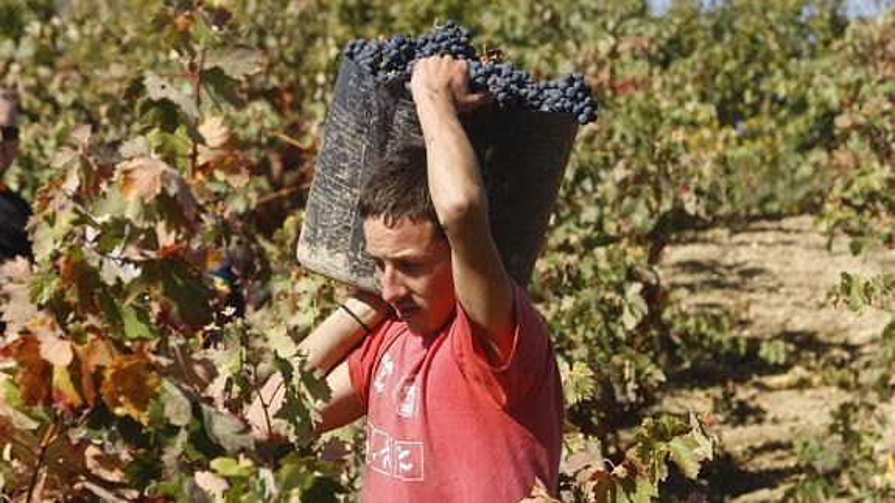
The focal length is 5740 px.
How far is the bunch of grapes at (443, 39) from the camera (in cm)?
707.1
